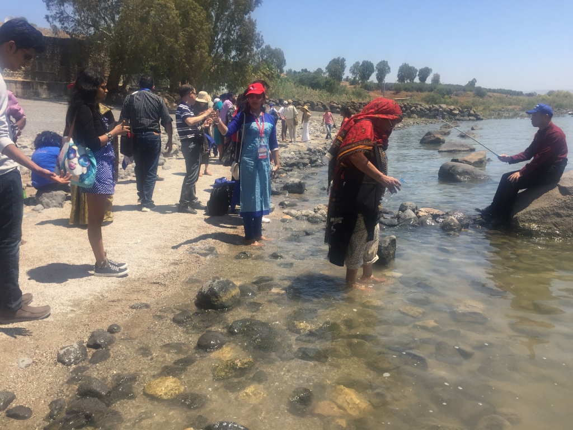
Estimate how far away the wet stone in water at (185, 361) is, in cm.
320.1
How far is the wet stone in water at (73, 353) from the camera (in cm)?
310.4
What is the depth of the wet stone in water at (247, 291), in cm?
443.0
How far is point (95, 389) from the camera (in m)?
2.777
